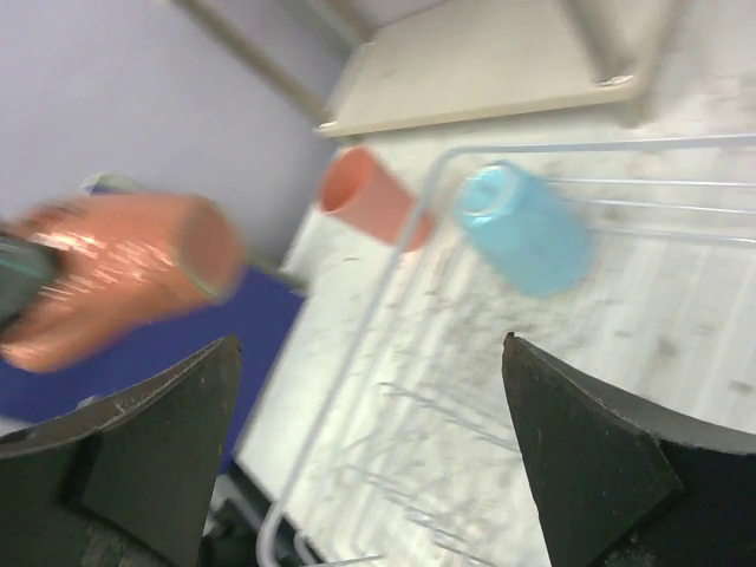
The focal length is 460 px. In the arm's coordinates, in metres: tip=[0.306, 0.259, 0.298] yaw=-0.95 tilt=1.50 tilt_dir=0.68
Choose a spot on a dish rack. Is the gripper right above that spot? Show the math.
Dish rack: at (418, 483)
Spot straight below the gripper: (637, 482)
Gap right in the picture ~ -0.192 m
Gap up in the picture ~ 0.028 m
Picture right, in the arm's axes = (cos(yaw), sin(yaw)) = (cos(-0.95), sin(-0.95)) = (0.582, -0.813)
Picture up, in the arm's axes = (-sin(yaw), cos(yaw)) = (0.813, 0.582)
Move = gap right * picture right + gap up * picture up = -0.192 * (0.582, -0.813) + 0.028 * (0.813, 0.582) = (-0.089, 0.172) m
Goal = tip + move = (0.306, 0.259) + (-0.089, 0.172) = (0.217, 0.431) m
Distance to move = sqrt((-0.089)**2 + 0.172**2) = 0.194 m
Lined up (within 0.02 m)? 0.194 >= 0.02, so no
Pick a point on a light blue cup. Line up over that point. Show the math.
Light blue cup: at (521, 225)
Spot straight below the gripper: (637, 482)
Gap right in the picture ~ 0.004 m
Gap up in the picture ~ 0.162 m
Picture right, in the arm's axes = (cos(yaw), sin(yaw)) = (cos(-0.95), sin(-0.95)) = (0.582, -0.813)
Picture up, in the arm's axes = (-sin(yaw), cos(yaw)) = (0.813, 0.582)
Move = gap right * picture right + gap up * picture up = 0.004 * (0.582, -0.813) + 0.162 * (0.813, 0.582) = (0.134, 0.091) m
Goal = tip + move = (0.306, 0.259) + (0.134, 0.091) = (0.440, 0.350) m
Distance to move = sqrt(0.134**2 + 0.091**2) = 0.162 m
Lined up already (within 0.02 m)? 0.162 >= 0.02, so no
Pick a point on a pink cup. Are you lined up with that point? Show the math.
Pink cup: at (360, 194)
Spot straight below the gripper: (637, 482)
Gap right in the picture ~ -0.145 m
Gap up in the picture ~ 0.284 m
Picture right, in the arm's axes = (cos(yaw), sin(yaw)) = (cos(-0.95), sin(-0.95)) = (0.582, -0.813)
Picture up, in the arm's axes = (-sin(yaw), cos(yaw)) = (0.813, 0.582)
Move = gap right * picture right + gap up * picture up = -0.145 * (0.582, -0.813) + 0.284 * (0.813, 0.582) = (0.147, 0.283) m
Goal = tip + move = (0.306, 0.259) + (0.147, 0.283) = (0.453, 0.542) m
Distance to move = sqrt(0.147**2 + 0.283**2) = 0.319 m
Lined up (within 0.02 m)? 0.319 >= 0.02, so no
